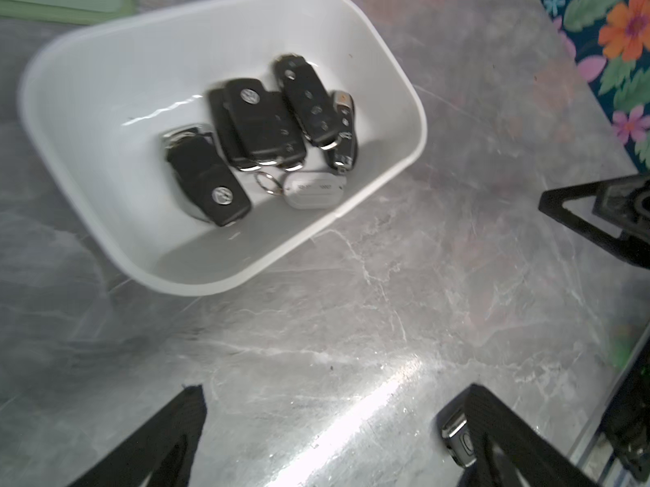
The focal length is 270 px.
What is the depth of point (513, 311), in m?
0.310
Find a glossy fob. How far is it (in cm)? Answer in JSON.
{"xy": [268, 130], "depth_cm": 21.7}
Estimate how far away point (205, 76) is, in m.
0.223
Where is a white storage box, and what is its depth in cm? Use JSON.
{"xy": [118, 83], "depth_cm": 18.3}
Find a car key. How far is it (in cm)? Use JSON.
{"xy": [303, 88], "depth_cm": 23.4}
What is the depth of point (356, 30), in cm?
23.9
